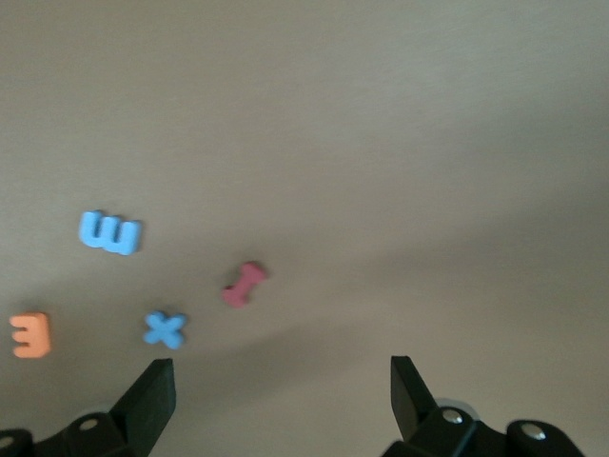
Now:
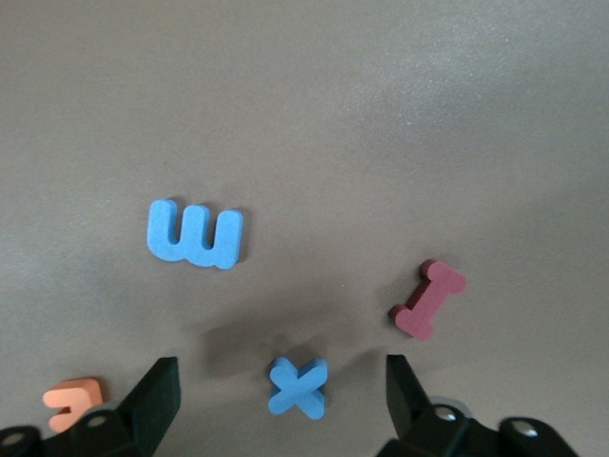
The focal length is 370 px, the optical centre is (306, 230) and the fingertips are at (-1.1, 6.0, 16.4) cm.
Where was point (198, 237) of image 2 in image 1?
[110, 235]
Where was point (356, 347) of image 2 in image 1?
[201, 309]
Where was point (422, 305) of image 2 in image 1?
[237, 288]
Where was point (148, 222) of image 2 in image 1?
[81, 224]
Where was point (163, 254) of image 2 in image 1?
[88, 243]
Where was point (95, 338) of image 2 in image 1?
[46, 288]
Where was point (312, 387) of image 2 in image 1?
[173, 330]
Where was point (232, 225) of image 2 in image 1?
[130, 230]
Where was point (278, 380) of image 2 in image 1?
[152, 323]
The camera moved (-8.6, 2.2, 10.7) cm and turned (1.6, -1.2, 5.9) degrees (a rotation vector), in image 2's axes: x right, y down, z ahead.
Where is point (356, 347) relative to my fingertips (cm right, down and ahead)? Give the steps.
Match in image 1: (201, 309)
Lens distortion: small
Without the rotation = (201, 309) rotated by (-1.6, 1.2, -5.9) degrees = (218, 329)
Parallax in x = 218 - 356 = -138 px
Pixels from centre = 218 - 306 = -88 px
Depth = (focal length · move right - pixels from centre · move ahead) / parallax = (370 · (-8.6) - (-88) · 10.7) / (-138) = (-3182 - (-941.6)) / (-138) = -2240.4 / (-138) = 16.2 cm
Right of the camera = (x - centre x) · depth / focal length = (356 - 306) · 16.2 / 370 = 2.2 cm
Down from the camera = (y - centre y) · depth / focal length = (347 - 230) · 16.2 / 370 = 5.1 cm
Offset = (right, down, depth) - fingertips = (2.2, 5.1, 16.2) - (-1.1, 6.0, 16.4) = (3.3, -0.9, -0.2) cm
Between the fingers? maybe
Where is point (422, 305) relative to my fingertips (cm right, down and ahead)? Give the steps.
Match in image 1: (237, 288)
Lens distortion: small
Without the rotation = (237, 288) rotated by (-1.6, 1.2, -5.9) degrees = (252, 305)
Parallax in x = 252 - 422 = -170 px
Pixels from centre = 252 - 306 = -54 px
Depth = (focal length · move right - pixels from centre · move ahead) / parallax = (370 · (-8.6) - (-54) · 10.7) / (-170) = (-3182 - (-577.8)) / (-170) = -2604.2 / (-170) = 15.3 cm
Right of the camera = (x - centre x) · depth / focal length = (422 - 306) · 15.3 / 370 = 4.8 cm
Down from the camera = (y - centre y) · depth / focal length = (305 - 230) · 15.3 / 370 = 3.1 cm
Offset = (right, down, depth) - fingertips = (4.8, 3.1, 15.3) - (-1.1, 6.0, 16.4) = (5.9, -2.9, -1.1) cm
Between the fingers? no
